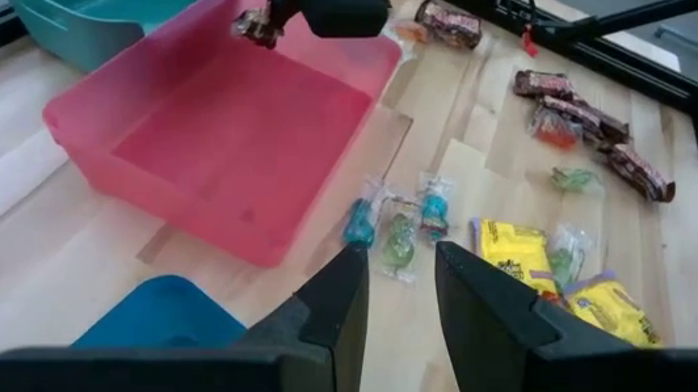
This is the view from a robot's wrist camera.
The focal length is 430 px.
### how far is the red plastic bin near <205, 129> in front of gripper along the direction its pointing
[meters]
Something like 0.277 meters.

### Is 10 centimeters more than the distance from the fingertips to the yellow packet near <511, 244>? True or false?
false

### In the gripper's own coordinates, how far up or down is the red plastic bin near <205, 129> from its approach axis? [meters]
The gripper should go 0.027 meters down.

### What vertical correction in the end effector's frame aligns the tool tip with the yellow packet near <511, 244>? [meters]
The gripper should go 0.120 meters down.

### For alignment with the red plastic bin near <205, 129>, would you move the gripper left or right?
Left, judging by the image.

